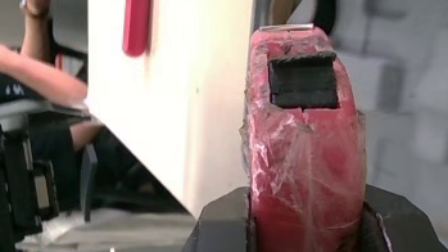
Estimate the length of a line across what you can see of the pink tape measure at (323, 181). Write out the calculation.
Physical span ≈ 1.9 cm
Edges: (250, 187), (365, 178)
Span in pixels = √((365 - 250)² + (187 - 178)²) = 115 px
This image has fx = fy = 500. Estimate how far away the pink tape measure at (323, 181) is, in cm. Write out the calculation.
Depth = focal length × physical span / span in pixels = 500 × 1.9 / 115 = 8.3 cm
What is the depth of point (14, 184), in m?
0.29
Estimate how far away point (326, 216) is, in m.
0.08
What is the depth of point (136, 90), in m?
0.56
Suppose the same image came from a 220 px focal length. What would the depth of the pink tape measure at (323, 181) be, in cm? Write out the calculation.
Depth = focal length × physical span / span in pixels = 220 × 1.9 / 115 = 3.6 cm
